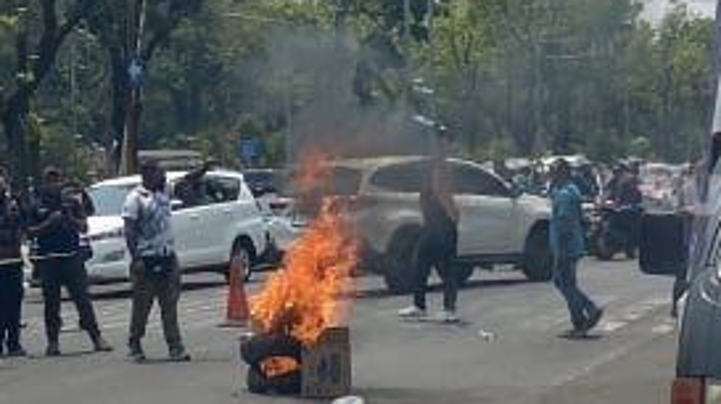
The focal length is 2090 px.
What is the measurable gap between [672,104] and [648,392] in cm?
6221

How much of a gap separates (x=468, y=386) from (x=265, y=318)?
1.82 metres

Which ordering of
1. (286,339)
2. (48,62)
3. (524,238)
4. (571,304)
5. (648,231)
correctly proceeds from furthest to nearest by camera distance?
(48,62)
(524,238)
(571,304)
(286,339)
(648,231)

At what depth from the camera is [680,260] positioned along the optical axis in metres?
8.50

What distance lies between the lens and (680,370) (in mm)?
6833

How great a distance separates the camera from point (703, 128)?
10.8 m

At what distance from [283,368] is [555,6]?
187 ft

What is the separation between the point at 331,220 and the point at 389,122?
4220mm

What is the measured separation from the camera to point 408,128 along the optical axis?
20.5 metres

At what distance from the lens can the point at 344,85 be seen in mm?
20259

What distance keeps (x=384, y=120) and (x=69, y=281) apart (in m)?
3.30

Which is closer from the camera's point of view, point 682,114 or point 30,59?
point 30,59

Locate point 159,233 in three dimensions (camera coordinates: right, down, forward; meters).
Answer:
(-1.75, 0.28, 18.19)

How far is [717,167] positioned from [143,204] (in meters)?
8.97

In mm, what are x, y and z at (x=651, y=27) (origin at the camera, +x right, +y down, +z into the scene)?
(10868, -6545, 79315)

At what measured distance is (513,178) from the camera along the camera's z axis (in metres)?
31.2

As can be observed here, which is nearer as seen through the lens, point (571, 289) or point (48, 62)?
point (571, 289)

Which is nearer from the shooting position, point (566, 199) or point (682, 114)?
point (566, 199)

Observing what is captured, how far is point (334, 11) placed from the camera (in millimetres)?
63623

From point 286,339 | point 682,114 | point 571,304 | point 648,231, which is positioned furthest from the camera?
point 682,114

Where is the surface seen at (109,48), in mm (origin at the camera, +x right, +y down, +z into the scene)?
(-6052, -3702, 50110)

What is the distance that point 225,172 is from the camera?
102ft

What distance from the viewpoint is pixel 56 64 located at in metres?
68.6
